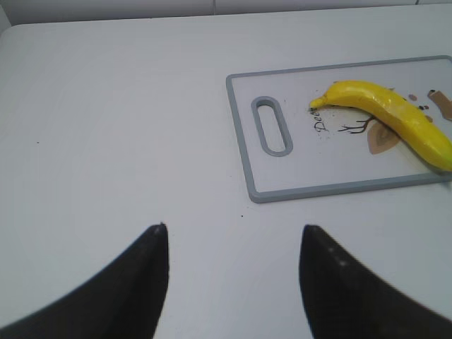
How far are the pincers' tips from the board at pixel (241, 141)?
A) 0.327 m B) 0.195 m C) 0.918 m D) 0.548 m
A
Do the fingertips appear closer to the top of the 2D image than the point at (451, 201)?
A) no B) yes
A
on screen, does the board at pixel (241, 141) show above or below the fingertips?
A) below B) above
B
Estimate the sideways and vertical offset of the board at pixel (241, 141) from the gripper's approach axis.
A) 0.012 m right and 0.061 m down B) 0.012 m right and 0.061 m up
A
